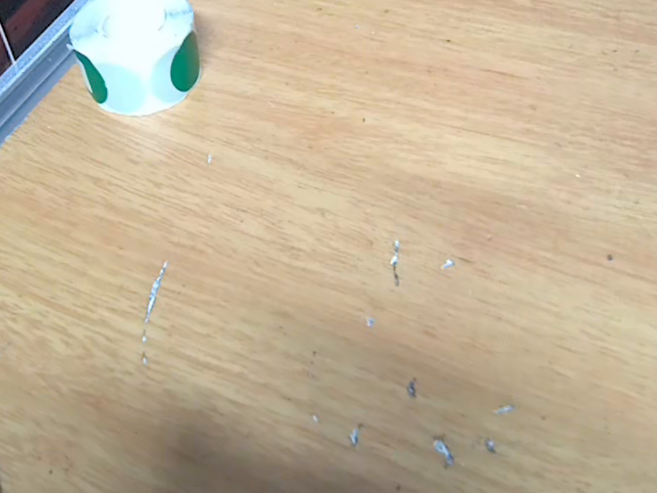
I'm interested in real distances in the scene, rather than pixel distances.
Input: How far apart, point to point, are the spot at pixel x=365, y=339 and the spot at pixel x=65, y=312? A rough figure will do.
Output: About 4 inches
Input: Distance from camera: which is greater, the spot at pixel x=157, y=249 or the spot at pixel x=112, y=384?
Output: The spot at pixel x=157, y=249
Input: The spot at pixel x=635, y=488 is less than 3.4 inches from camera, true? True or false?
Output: False
